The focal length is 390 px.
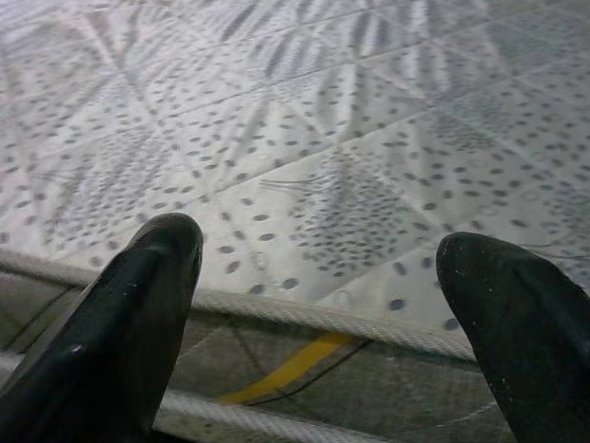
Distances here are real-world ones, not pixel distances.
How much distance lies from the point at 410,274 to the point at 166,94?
0.840 feet

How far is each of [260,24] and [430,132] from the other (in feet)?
0.844

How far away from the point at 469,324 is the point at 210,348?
5.76 inches

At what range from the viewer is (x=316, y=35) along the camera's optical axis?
0.407m

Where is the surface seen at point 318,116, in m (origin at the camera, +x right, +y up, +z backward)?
(0.018, 0.083, -0.301)

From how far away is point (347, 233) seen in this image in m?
0.219

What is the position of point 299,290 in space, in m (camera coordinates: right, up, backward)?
(0.002, -0.035, -0.196)

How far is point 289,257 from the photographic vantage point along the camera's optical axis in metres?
0.209

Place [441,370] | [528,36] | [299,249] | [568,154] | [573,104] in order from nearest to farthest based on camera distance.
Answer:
[441,370] < [299,249] < [568,154] < [573,104] < [528,36]

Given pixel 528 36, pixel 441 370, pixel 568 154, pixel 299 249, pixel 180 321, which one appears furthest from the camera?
pixel 528 36

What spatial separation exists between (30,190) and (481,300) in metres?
0.279

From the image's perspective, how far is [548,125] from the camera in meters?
0.289

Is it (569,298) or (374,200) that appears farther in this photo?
(374,200)

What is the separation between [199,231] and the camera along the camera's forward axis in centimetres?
10.5

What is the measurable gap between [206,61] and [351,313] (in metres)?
0.297

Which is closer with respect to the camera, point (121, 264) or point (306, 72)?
point (121, 264)

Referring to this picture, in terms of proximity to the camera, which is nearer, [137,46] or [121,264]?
[121,264]

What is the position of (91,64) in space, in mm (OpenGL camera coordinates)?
(-201, 155, -378)

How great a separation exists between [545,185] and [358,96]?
156 millimetres

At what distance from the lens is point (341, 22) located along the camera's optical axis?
432 millimetres

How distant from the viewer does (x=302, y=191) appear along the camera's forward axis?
0.802ft

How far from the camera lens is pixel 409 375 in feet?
0.591

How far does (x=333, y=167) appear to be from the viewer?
259 millimetres
